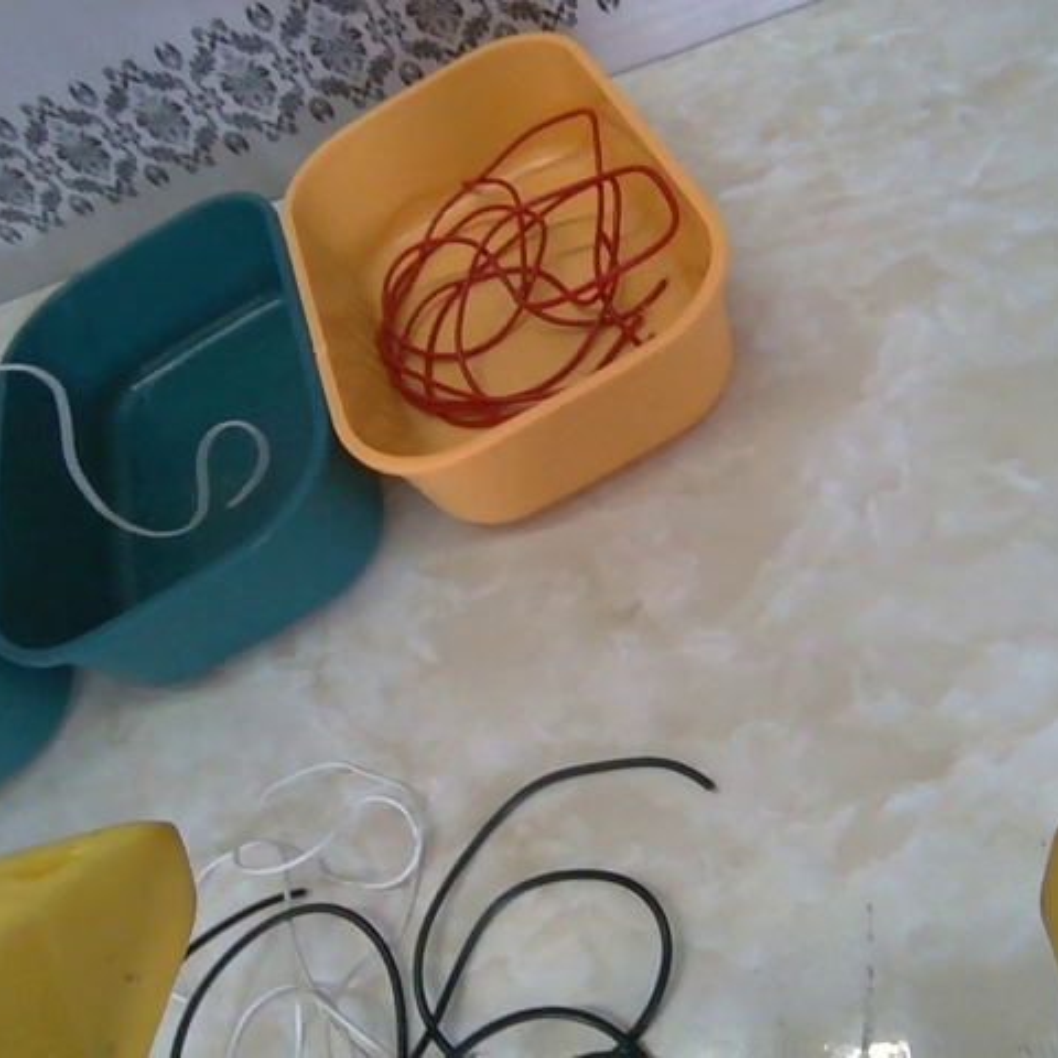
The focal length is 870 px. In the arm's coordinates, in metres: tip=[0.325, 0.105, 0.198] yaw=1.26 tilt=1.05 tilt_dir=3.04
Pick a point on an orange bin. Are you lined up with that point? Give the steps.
Orange bin: at (371, 188)
Spot straight below the gripper: (843, 995)
Gap right in the image ≈ -0.183 m
Gap up in the image ≈ 0.377 m
Image right, in the arm's axes = (cos(yaw), sin(yaw)) = (cos(1.26), sin(1.26)) = (0.306, 0.952)
Image up, in the arm's axes = (-sin(yaw), cos(yaw)) = (-0.952, 0.306)
Move = gap right × image right + gap up × image up = -0.183 × (0.306, 0.952) + 0.377 × (-0.952, 0.306) = (-0.415, -0.059) m
Target = tip + move = (0.325, 0.105) + (-0.415, -0.059) = (-0.090, 0.046) m
Distance to move = √((-0.415)² + (-0.059)²) = 0.419 m
Lined up (within 0.02 m)? 0.419 ≥ 0.02, so no
